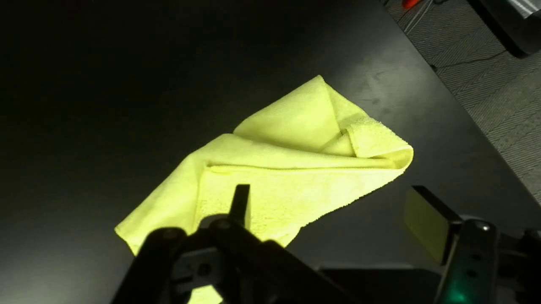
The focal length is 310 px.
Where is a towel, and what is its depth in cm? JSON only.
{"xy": [314, 154], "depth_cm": 33.3}
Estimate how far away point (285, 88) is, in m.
0.380
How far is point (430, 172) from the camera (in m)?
0.374
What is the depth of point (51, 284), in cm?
33.1
